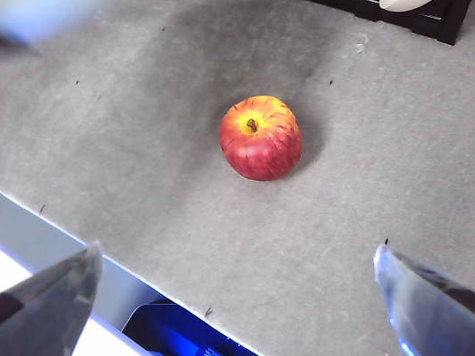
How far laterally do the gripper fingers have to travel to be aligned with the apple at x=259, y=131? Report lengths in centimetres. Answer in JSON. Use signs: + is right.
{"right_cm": 1.5}
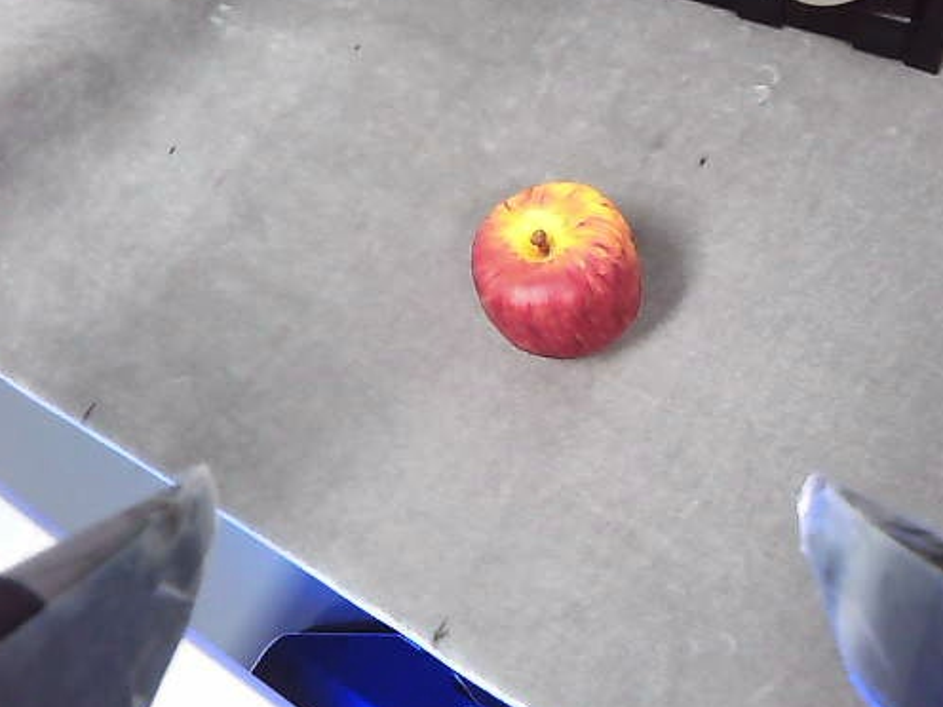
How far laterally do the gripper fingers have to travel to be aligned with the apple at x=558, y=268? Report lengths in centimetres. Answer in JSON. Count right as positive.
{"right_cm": 1.7}
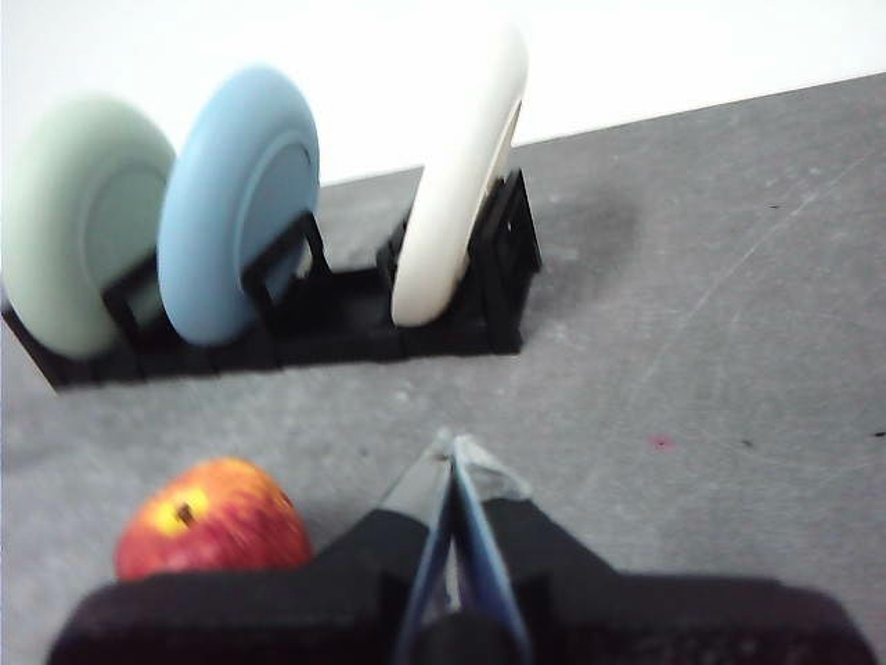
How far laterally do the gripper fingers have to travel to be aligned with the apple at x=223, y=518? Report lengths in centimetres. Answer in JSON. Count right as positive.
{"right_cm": -8.7}
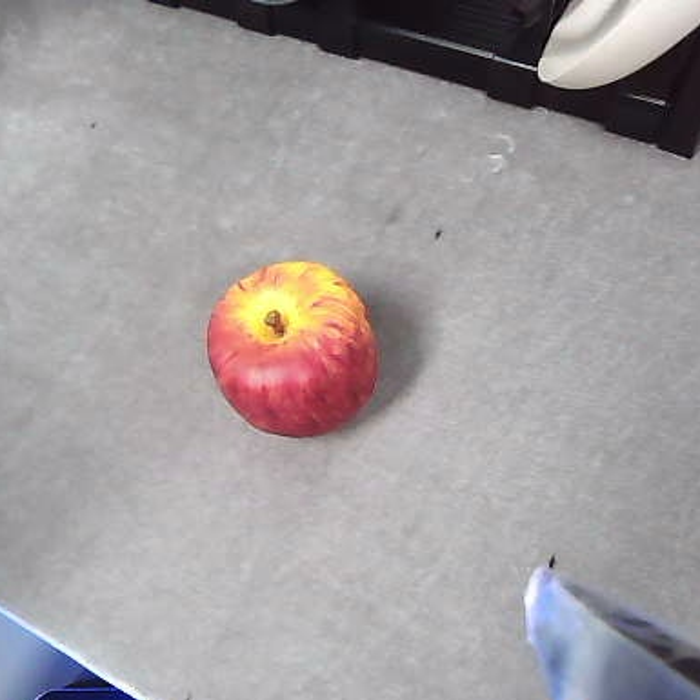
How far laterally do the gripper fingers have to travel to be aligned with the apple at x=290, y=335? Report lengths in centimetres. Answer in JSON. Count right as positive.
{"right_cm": 1.5}
